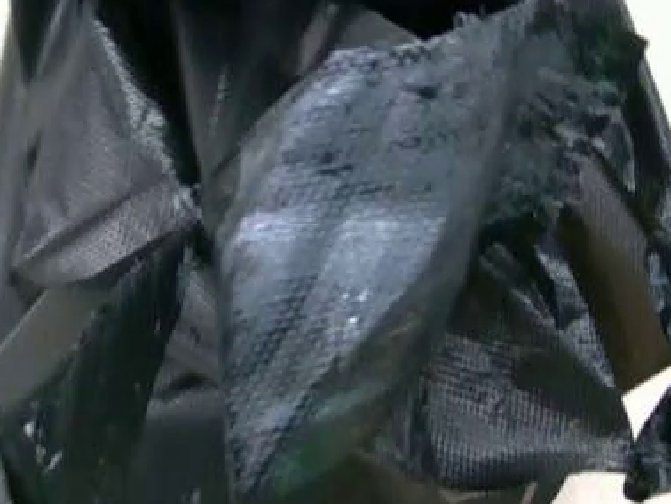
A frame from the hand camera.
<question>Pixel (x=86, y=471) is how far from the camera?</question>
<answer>9.1 centimeters.</answer>
